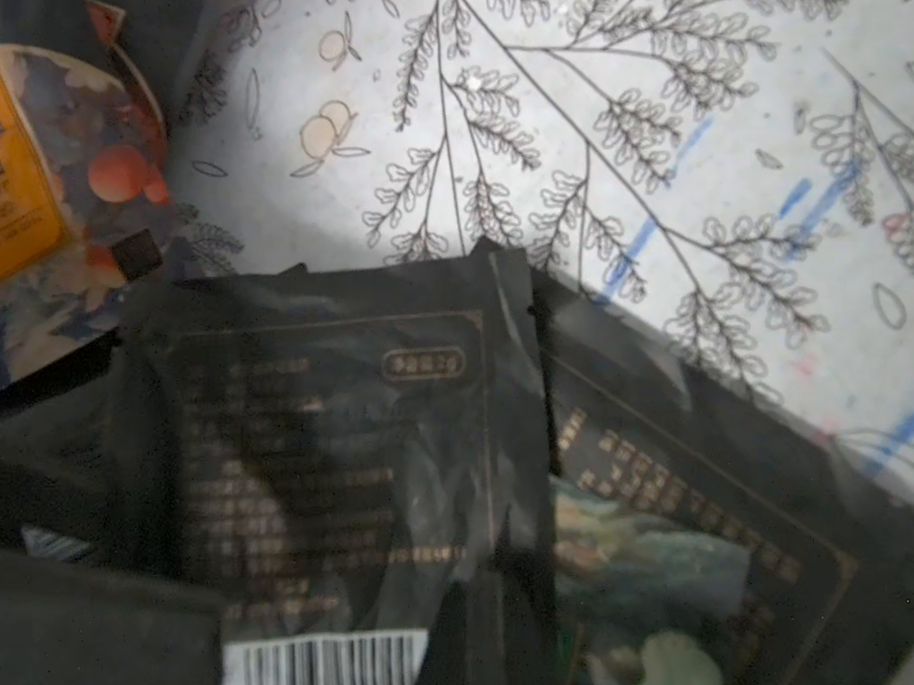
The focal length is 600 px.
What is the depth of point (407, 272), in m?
0.119
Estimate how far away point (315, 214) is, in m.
0.133
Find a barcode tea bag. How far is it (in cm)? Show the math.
Location: (338, 397)
Endpoints: (174, 552), (551, 517)
Size in pixels = sqrt((551 - 174)^2 + (552 - 517)^2) = 379 px
True size: about 7.0 cm
Depth = focal length * true size / size in pixels = 600 * 7.0 / 379 = 11.1 cm
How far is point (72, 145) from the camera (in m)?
0.130
